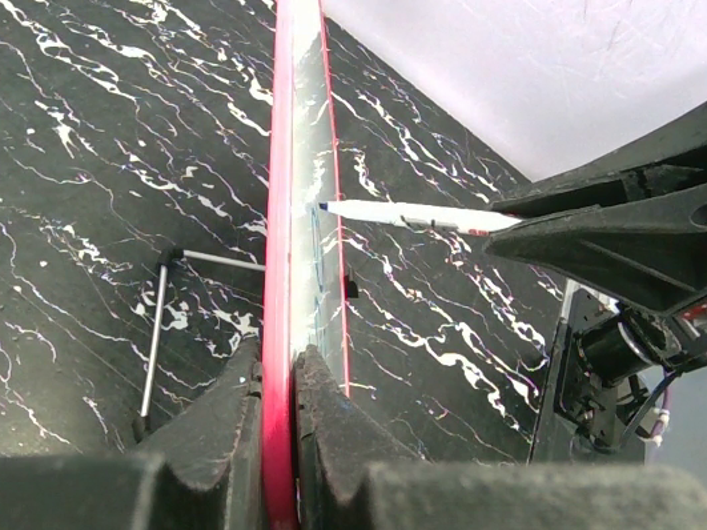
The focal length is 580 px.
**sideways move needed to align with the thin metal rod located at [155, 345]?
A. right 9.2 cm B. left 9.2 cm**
B. left 9.2 cm

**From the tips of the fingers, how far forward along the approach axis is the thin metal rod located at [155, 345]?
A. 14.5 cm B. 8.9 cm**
A. 14.5 cm

